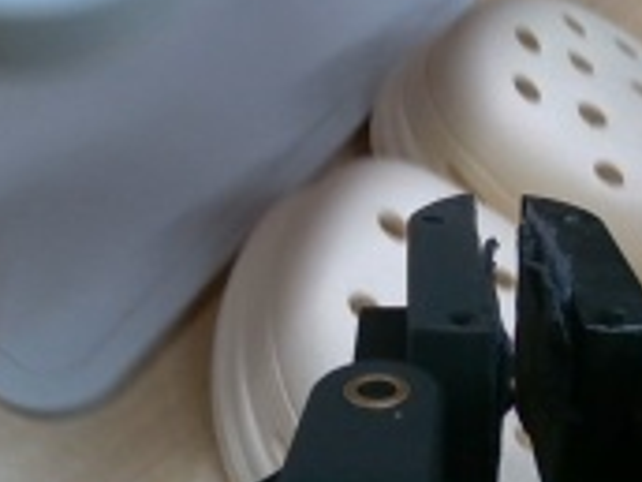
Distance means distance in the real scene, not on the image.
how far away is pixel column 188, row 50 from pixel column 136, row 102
2.8 centimetres
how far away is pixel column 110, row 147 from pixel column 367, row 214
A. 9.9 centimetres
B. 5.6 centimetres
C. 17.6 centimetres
A
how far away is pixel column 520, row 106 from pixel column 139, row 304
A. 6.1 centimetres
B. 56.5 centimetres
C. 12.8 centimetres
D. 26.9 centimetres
C
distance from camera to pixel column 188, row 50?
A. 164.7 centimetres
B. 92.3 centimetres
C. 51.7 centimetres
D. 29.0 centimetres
D
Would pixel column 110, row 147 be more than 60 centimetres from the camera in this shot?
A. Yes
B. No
B
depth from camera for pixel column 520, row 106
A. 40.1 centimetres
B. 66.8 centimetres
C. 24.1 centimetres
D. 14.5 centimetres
C
